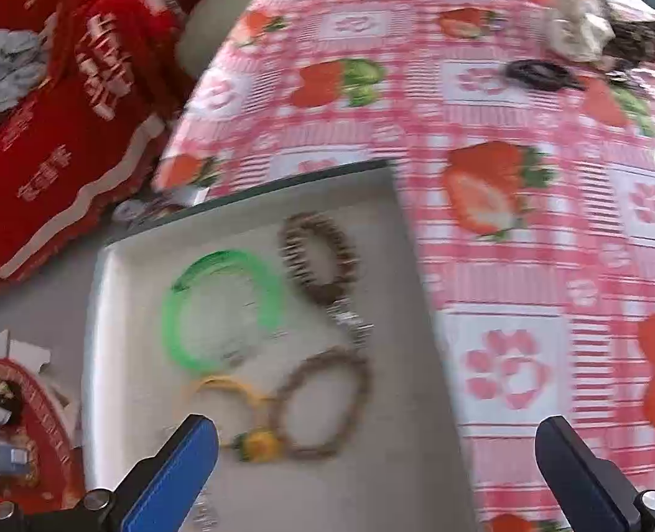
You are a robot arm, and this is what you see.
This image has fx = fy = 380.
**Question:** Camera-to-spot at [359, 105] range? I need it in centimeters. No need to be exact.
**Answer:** Approximately 30 centimeters.

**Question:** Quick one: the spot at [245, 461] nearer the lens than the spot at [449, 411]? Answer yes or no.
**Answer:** No

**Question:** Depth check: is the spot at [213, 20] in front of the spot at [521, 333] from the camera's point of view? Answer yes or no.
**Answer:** No

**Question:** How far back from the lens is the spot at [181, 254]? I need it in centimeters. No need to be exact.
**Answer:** Maybe 26 centimeters.

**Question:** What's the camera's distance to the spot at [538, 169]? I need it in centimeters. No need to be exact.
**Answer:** Maybe 24 centimeters.

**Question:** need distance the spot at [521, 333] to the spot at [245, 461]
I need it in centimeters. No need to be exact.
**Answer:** The distance is about 17 centimeters.

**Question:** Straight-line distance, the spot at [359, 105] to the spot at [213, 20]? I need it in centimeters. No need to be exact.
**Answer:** Around 53 centimeters.

